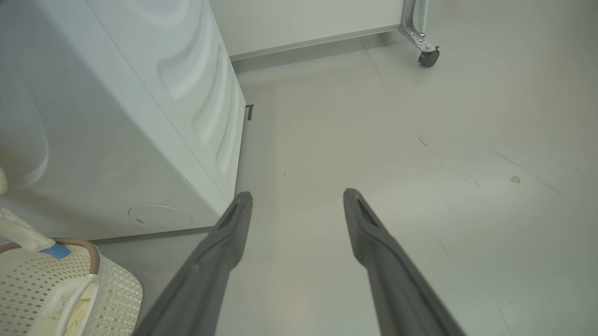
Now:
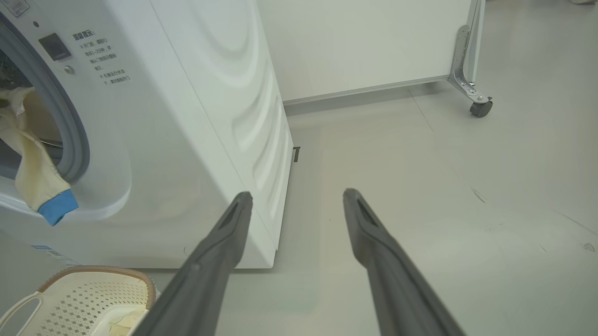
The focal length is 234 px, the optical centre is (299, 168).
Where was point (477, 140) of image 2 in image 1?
[424, 89]
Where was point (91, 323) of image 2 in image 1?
[42, 301]
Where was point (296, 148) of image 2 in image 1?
[249, 106]
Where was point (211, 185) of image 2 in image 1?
[138, 136]
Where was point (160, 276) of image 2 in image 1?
[112, 246]
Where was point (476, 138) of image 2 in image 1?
[423, 87]
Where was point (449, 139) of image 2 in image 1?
[398, 89]
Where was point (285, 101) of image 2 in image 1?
[233, 56]
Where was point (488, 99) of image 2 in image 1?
[436, 48]
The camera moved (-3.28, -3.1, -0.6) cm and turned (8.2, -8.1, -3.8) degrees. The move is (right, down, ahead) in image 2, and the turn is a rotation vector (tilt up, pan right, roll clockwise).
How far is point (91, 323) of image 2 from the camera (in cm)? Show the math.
Match in image 1: (42, 301)
Lens distortion: too large to triangulate
Estimated depth ≈ 47.4 cm
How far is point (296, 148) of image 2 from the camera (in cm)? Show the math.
Match in image 1: (249, 106)
Lens distortion: small
Corrected for the turn = (249, 106) rotated by (-8.2, 8.1, 3.8) degrees = (287, 140)
Shift in x = 287 - 296 = -9 px, too small to triangulate
Estimated depth ≈ 79.8 cm
